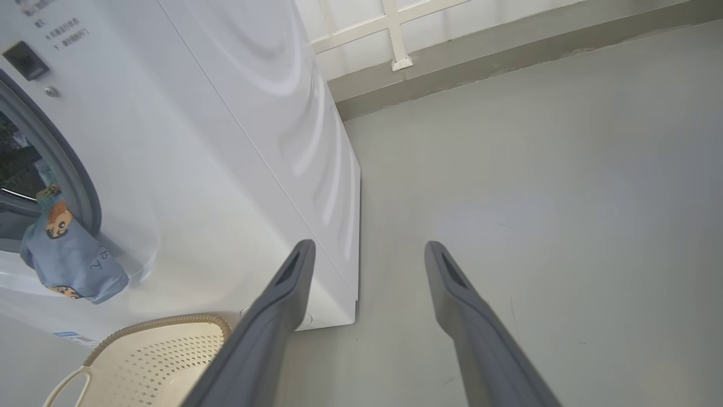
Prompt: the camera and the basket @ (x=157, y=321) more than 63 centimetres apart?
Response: no

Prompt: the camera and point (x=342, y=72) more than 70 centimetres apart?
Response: yes

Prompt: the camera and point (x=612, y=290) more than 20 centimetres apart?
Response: yes

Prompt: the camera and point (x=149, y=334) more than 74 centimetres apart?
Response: no

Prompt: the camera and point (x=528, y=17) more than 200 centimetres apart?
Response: no

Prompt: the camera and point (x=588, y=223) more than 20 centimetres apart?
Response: yes

